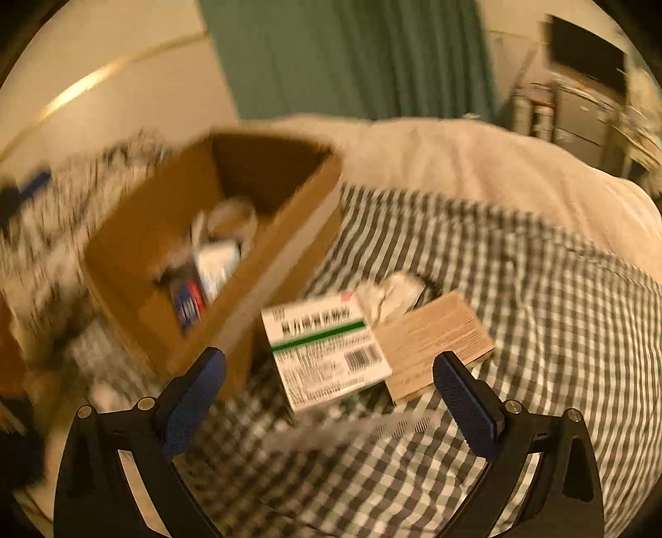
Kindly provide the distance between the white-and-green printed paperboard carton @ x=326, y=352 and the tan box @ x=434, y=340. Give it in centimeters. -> Approx. 10.2 cm.
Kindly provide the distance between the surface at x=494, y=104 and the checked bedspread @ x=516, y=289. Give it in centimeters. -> Approx. 203.6 cm.
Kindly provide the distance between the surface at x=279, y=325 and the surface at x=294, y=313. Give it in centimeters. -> Approx. 1.4 cm.
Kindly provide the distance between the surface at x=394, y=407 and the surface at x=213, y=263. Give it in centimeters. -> Approx. 22.3 cm.
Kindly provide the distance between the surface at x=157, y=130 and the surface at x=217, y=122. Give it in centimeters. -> Approx. 25.7 cm.
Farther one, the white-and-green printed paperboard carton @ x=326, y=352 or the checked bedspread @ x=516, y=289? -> The checked bedspread.
